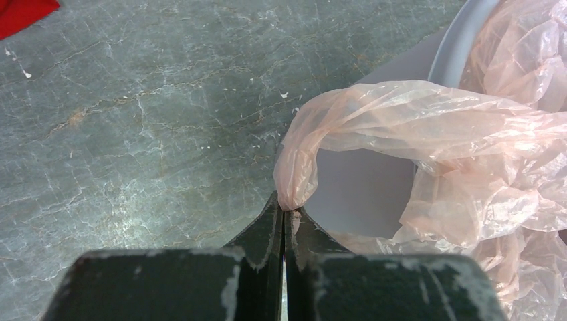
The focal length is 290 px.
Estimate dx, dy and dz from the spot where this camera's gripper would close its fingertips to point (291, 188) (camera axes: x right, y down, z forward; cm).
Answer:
(0.3, -0.8, -3.0)

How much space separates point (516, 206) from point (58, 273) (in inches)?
14.84

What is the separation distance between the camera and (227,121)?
34.8cm

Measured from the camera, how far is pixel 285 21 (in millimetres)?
378

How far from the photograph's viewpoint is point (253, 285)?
0.148 ft

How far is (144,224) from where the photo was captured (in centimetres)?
31.3

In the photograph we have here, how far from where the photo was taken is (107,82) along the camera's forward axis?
0.995 feet

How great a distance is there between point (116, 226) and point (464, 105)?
0.328 meters

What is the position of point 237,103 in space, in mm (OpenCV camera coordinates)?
(-63, -71, 353)

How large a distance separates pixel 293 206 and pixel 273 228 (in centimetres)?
2.2

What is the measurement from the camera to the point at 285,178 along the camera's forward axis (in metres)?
0.122

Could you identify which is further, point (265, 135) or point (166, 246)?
point (265, 135)

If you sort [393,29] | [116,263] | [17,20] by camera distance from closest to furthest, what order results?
[116,263], [17,20], [393,29]

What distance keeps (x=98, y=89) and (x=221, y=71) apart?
5.18 inches

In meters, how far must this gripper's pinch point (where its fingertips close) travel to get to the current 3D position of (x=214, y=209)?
0.213

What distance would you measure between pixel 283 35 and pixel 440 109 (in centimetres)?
30.1

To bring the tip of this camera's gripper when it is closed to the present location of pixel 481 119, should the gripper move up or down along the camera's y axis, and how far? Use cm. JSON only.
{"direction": "up", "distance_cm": 3.7}

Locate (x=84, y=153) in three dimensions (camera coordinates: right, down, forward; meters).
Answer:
(-0.210, -0.008, 0.294)

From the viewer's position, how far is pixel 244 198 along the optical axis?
35.3cm

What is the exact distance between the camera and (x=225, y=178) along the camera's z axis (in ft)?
1.135

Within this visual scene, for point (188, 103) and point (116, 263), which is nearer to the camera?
point (116, 263)

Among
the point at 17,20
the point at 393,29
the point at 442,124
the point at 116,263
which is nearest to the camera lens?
the point at 116,263

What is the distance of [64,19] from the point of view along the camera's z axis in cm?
29.1

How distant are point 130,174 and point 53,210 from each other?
7.7 centimetres

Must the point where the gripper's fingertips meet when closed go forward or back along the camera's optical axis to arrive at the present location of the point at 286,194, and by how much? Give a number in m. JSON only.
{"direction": "back", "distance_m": 0.030}

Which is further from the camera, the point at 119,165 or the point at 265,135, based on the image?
the point at 265,135

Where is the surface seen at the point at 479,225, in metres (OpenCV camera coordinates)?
(0.084, 0.028, 0.126)
